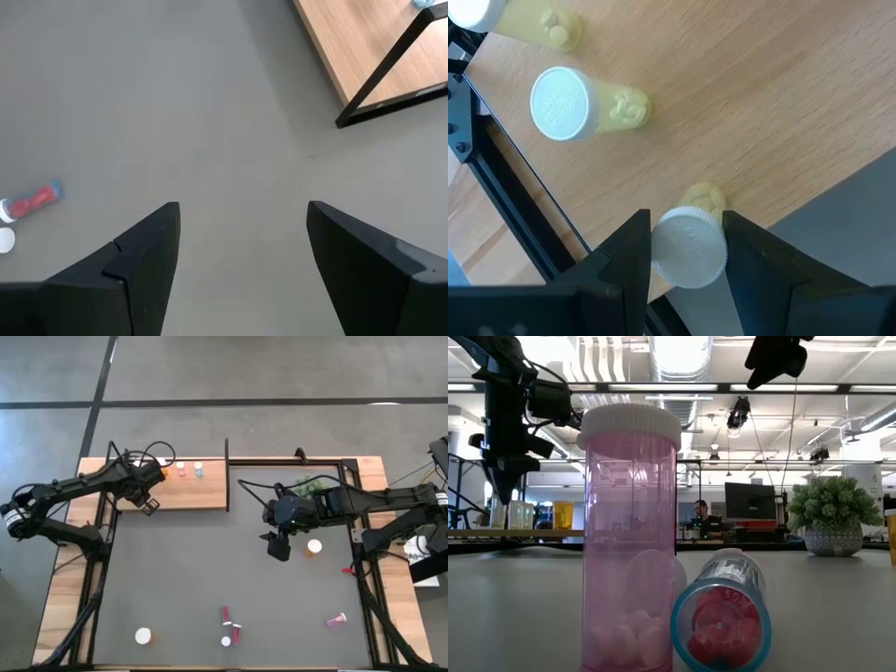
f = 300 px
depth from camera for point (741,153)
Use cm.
Around 14.9 cm.
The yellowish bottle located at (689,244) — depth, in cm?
Around 10.0 cm.
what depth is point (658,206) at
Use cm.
Around 16.8 cm.
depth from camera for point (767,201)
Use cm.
Around 14.9 cm.
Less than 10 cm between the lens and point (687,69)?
No.
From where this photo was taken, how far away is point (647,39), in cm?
Around 15.4 cm.
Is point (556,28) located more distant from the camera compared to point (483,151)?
No.
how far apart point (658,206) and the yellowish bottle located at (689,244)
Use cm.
Around 7.0 cm.
